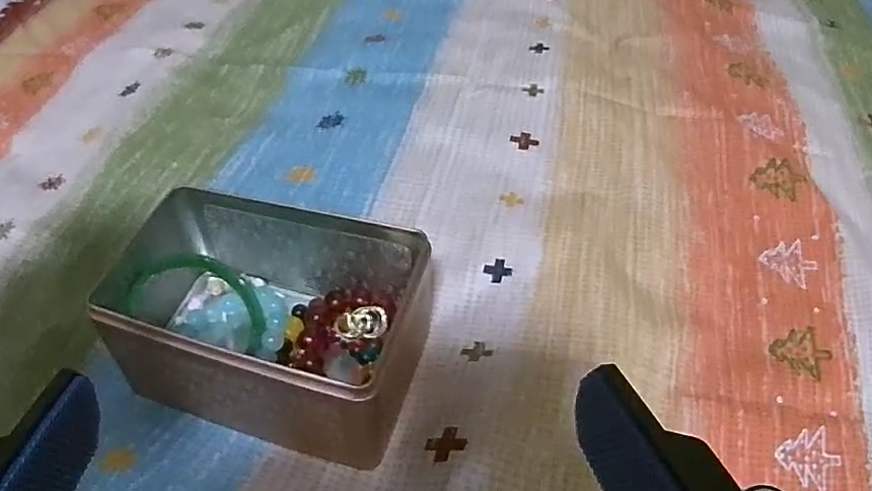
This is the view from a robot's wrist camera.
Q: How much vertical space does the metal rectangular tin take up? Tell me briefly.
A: It stands 0.061 m high.
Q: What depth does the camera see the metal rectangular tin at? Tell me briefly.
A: 0.323 m from the camera.
